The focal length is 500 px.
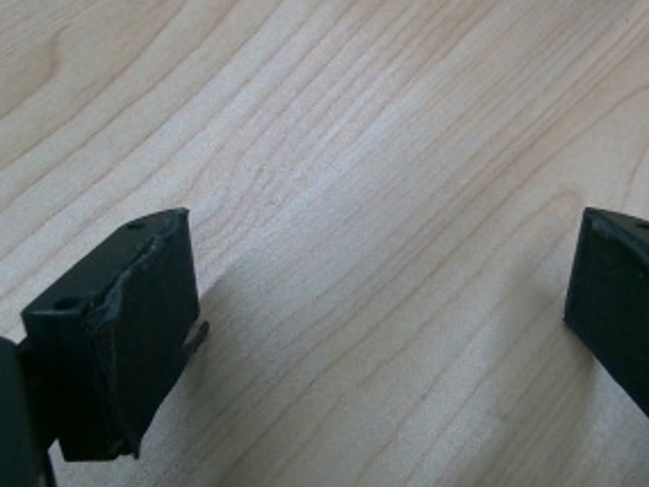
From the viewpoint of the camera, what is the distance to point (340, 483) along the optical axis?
8.7 cm

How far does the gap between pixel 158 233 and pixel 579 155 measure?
97 mm

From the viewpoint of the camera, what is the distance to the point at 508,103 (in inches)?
4.85

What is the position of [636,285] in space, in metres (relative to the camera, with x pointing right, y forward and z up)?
(0.044, 0.068, -0.006)

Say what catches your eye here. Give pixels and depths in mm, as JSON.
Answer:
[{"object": "bare table", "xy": [356, 117], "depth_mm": 123}]

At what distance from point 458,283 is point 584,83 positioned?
0.07m

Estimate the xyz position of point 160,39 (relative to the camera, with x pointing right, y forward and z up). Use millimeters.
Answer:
(-44, 137, 55)

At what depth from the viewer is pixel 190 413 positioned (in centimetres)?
9.4

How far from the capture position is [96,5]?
144 millimetres

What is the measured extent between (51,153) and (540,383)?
0.397 ft

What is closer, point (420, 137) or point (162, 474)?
point (162, 474)

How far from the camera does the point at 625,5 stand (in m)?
0.14

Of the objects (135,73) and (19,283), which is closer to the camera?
(19,283)

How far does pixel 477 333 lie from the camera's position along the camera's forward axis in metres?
0.10

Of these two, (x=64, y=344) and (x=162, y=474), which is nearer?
(x=64, y=344)

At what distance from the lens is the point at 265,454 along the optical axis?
90 mm

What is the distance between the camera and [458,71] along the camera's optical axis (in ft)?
0.42

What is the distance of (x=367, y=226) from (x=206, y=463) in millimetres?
57
